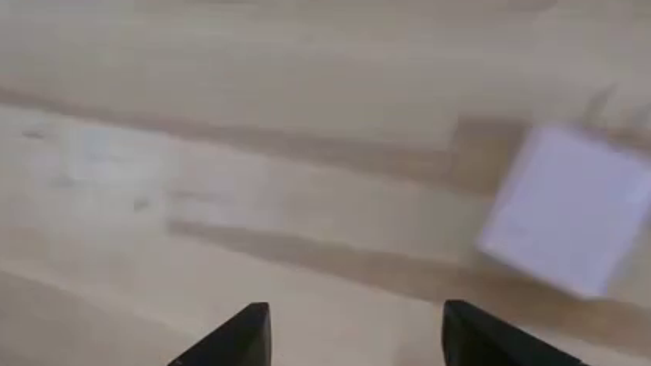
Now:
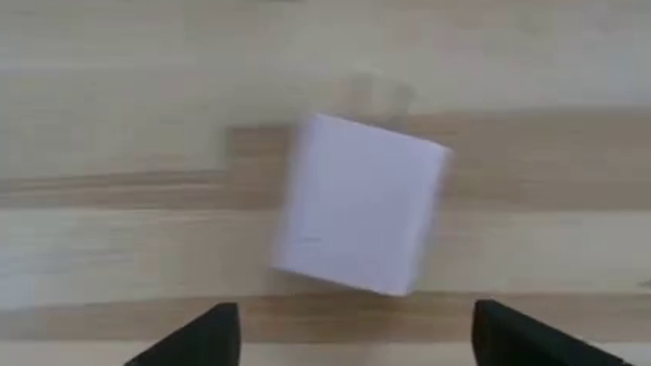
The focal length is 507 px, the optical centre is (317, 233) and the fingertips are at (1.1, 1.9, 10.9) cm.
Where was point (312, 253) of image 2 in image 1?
[515, 242]
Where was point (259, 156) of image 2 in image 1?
[487, 148]
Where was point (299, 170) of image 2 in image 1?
[525, 170]
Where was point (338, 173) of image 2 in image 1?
[560, 179]
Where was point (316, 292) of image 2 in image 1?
[503, 275]
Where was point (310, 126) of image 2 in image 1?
[539, 134]
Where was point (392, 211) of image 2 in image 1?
[603, 221]
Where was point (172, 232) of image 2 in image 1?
[395, 198]
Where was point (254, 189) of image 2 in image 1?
[476, 175]
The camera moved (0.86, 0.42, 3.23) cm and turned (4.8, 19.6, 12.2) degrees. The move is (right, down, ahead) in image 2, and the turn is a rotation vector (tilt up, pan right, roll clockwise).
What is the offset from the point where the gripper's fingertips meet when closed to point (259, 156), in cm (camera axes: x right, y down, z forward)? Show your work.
In image 1: (487, 148)
Lens distortion: small
With the camera's turn undone = (487, 148) rotated by (-4.8, -19.6, -12.2) degrees = (292, 180)
Disparity in x = 292 - 259 = 33 px
Pixels from centre = 292 - 317 = -25 px
Depth = (focal length * move right - pixels from centre * move ahead) / disparity = (507 * 0.86 - (-25) * 3.23) / 33 = (436.02 - (-80.75)) / 33 = 516.77 / 33 = 15.7 cm
Right of the camera = (x - centre x) * depth / focal length = (259 - 317) * 15.7 / 507 = -1.8 cm
Down from the camera = (y - centre y) * depth / focal length = (156 - 233) * 15.7 / 507 = -2.4 cm
From the fingertips = (right, down, depth) - fingertips = (-1.8, -2.4, 15.7) - (1.1, 1.9, 10.9) = (-2.9, -4.3, 4.8) cm
Between the fingers? no
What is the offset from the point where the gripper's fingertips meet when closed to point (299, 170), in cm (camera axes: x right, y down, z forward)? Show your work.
In image 1: (525, 170)
Lens distortion: small
With the camera's turn undone = (525, 170) rotated by (-4.8, -19.6, -12.2) degrees = (329, 194)
Disparity in x = 329 - 299 = 30 px
Pixels from centre = 329 - 317 = 12 px
Depth = (focal length * move right - pixels from centre * move ahead) / disparity = (507 * 0.86 - 12 * 3.23) / 30 = (436.02 - 38.76) / 30 = 397.26 / 30 = 13.2 cm
Right of the camera = (x - centre x) * depth / focal length = (299 - 317) * 13.2 / 507 = -0.5 cm
Down from the camera = (y - centre y) * depth / focal length = (170 - 233) * 13.2 / 507 = -1.6 cm
From the fingertips = (right, down, depth) - fingertips = (-0.5, -1.6, 13.2) - (1.1, 1.9, 10.9) = (-1.6, -3.5, 2.3) cm
Between the fingers? no
